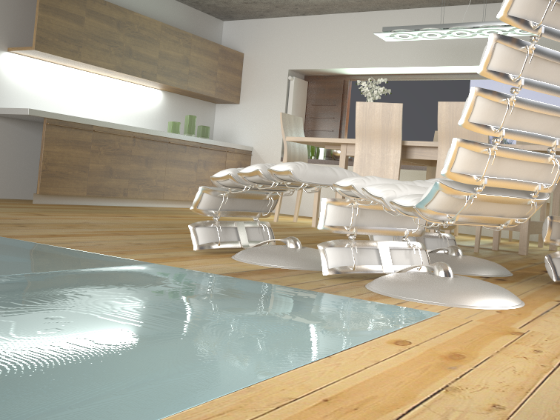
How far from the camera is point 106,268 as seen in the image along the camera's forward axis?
2.27 metres

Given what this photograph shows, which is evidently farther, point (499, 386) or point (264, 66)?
point (264, 66)

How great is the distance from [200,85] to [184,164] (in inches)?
43.2

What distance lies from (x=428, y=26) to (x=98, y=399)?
5.07 metres

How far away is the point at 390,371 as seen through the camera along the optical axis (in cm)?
124

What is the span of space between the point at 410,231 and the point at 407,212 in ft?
1.91

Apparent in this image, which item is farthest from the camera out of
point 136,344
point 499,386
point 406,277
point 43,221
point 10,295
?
point 43,221

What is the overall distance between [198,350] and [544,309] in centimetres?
134

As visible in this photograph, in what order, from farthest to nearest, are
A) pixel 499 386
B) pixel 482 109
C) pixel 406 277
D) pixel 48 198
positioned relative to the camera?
pixel 48 198 → pixel 406 277 → pixel 482 109 → pixel 499 386

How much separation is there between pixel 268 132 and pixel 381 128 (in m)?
3.48

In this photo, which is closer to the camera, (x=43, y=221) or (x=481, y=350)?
(x=481, y=350)

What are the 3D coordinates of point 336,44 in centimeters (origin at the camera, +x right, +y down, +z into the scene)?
(67, -198, 769)

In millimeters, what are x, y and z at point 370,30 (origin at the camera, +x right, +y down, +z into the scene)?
(1050, -2076, 7457)

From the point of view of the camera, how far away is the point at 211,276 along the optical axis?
7.48ft

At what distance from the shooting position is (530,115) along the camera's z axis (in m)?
1.99

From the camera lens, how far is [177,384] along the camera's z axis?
1068mm

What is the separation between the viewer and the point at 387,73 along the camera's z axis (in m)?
7.72

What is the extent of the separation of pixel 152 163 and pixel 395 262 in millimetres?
4650

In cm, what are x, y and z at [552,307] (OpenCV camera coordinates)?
(91, 33, 219)

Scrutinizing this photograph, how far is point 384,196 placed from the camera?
2195 mm

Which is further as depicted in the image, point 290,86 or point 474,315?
point 290,86

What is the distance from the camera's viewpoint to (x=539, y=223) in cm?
481

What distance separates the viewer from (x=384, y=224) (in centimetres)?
261
